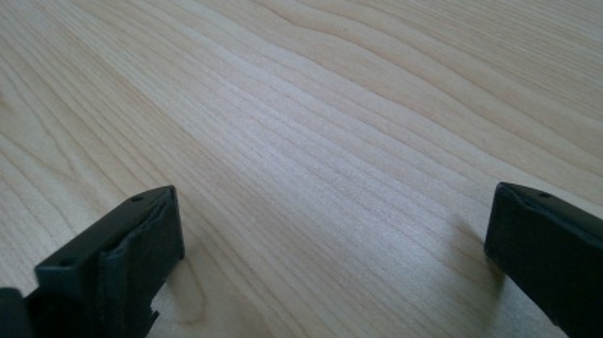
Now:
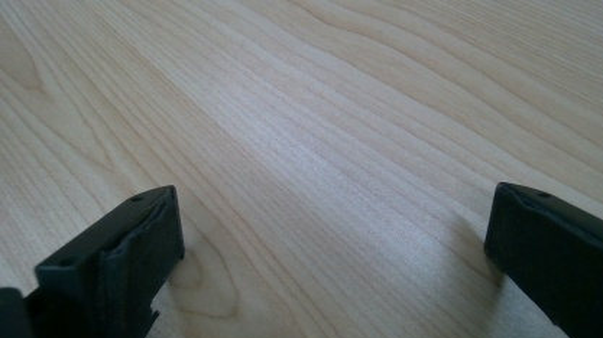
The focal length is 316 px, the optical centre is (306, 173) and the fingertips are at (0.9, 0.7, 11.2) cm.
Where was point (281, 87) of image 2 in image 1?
[247, 89]
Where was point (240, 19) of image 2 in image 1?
[205, 22]
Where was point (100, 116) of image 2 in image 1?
[63, 125]
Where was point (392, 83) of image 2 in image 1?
[357, 79]
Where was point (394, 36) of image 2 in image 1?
[359, 33]
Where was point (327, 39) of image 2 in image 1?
[293, 39]
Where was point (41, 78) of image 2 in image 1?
[1, 90]
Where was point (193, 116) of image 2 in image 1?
[158, 121]
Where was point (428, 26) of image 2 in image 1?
[393, 22]
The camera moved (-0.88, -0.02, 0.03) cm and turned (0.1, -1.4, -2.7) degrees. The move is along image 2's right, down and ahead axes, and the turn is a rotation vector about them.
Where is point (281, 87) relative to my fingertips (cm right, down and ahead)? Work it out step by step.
Same point in image 1: (247, 89)
Lens distortion: small
Without the rotation = (247, 89) rotated by (-0.1, 1.4, 2.7) degrees = (259, 87)
Disparity in x = 259 - 281 = -22 px
Pixels from centre = 259 - 306 = -47 px
Depth = (focal length * move right - pixels from centre * move ahead) / disparity = (316 * (-0.88) - (-47) * 0.03) / (-22) = (-278.08 - (-1.41)) / (-22) = -276.67 / (-22) = 12.6 cm
Right of the camera = (x - centre x) * depth / focal length = (281 - 306) * 12.6 / 316 = -1.0 cm
Down from the camera = (y - centre y) * depth / focal length = (87 - 173) * 12.6 / 316 = -3.4 cm
From the fingertips = (right, down, depth) - fingertips = (-1.0, -3.4, 12.6) - (0.9, 0.7, 11.2) = (-1.9, -4.1, 1.4) cm
Between the fingers? no
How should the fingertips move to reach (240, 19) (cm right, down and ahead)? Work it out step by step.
Same point in image 1: (205, 22)
Lens distortion: small
Without the rotation = (205, 22) rotated by (-0.1, 1.4, 2.7) degrees = (221, 19)
Disparity in x = 221 - 240 = -19 px
Pixels from centre = 221 - 306 = -85 px
Depth = (focal length * move right - pixels from centre * move ahead) / disparity = (316 * (-0.88) - (-85) * 0.03) / (-19) = (-278.08 - (-2.55)) / (-19) = -275.53 / (-19) = 14.5 cm
Right of the camera = (x - centre x) * depth / focal length = (240 - 306) * 14.5 / 316 = -3.0 cm
Down from the camera = (y - centre y) * depth / focal length = (19 - 173) * 14.5 / 316 = -7.1 cm
From the fingertips = (right, down, depth) - fingertips = (-3.0, -7.1, 14.5) - (0.9, 0.7, 11.2) = (-3.9, -7.8, 3.3) cm
Between the fingers? no
